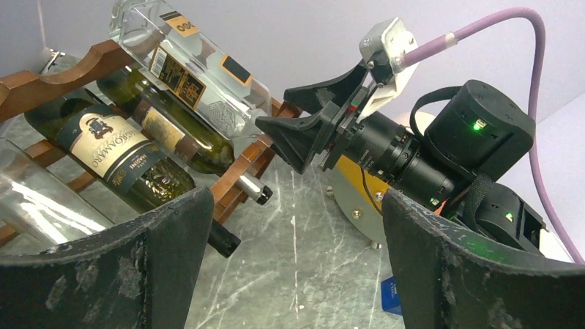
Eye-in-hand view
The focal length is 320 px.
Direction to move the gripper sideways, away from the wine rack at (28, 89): right.
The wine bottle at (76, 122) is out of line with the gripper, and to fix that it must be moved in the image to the right.
